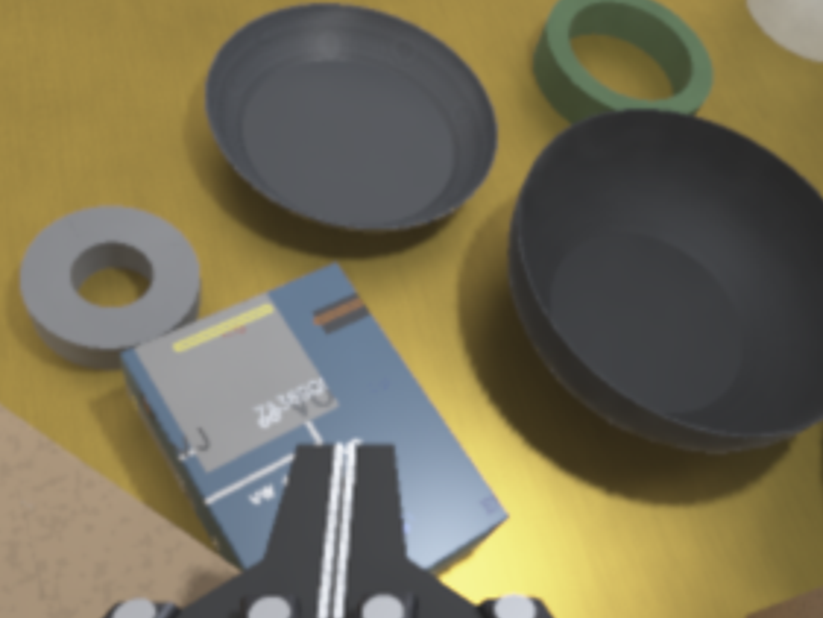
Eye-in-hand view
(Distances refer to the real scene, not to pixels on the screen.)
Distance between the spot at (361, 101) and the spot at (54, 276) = 7.2 inches
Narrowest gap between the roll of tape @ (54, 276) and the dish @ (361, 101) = 1.5 inches
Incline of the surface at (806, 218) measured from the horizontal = 82 degrees
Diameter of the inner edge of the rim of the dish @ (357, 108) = 5.5 inches
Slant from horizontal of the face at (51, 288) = 0 degrees
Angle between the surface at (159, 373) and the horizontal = 0 degrees
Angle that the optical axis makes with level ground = 57 degrees
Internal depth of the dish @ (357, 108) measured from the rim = 0.8 inches
